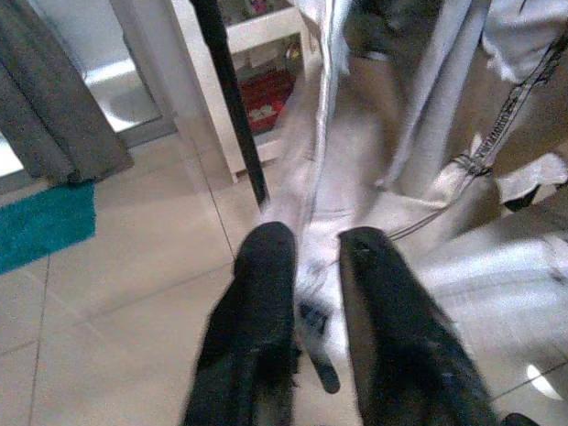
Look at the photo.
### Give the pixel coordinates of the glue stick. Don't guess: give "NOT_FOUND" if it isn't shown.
NOT_FOUND

